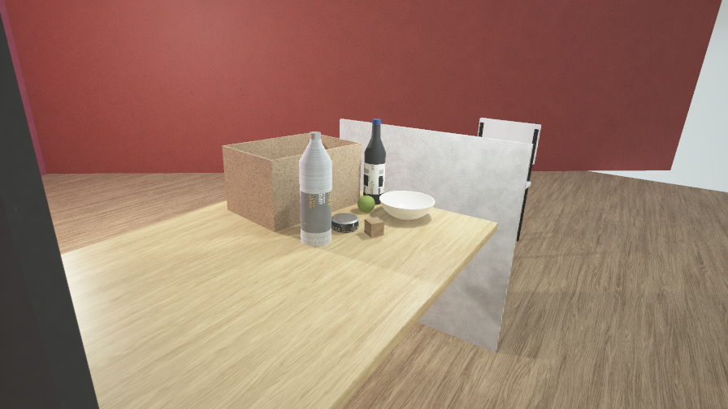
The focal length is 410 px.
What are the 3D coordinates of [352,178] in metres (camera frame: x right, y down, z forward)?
(-0.041, -0.092, 1.419)

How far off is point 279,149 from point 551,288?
1803 millimetres

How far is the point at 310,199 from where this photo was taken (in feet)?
3.570

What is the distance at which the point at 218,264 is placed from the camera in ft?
3.356

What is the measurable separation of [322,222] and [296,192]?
0.578ft

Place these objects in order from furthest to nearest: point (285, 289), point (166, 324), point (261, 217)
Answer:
1. point (261, 217)
2. point (285, 289)
3. point (166, 324)

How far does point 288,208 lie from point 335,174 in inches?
8.35

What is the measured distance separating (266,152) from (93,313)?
760 millimetres

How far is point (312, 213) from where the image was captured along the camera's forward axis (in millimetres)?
1101

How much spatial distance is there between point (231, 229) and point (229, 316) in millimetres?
448

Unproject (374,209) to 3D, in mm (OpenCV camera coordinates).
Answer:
(38, 18, 1422)

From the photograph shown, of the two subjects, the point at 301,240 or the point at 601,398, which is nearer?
the point at 301,240

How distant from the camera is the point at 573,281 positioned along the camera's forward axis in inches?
96.90

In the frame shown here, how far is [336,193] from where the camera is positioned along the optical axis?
137.9 cm

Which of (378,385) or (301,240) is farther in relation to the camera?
(378,385)

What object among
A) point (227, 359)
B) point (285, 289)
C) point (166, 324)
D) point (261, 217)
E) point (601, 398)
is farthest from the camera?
point (601, 398)

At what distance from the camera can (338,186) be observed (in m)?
1.376

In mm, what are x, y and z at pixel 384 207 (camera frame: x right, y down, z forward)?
(68, 9, 1324)

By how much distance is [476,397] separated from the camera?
1590 millimetres

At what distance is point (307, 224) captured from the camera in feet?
3.665

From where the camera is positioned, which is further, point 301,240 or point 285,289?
point 301,240

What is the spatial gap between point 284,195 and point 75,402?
945 mm

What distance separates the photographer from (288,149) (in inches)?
59.01
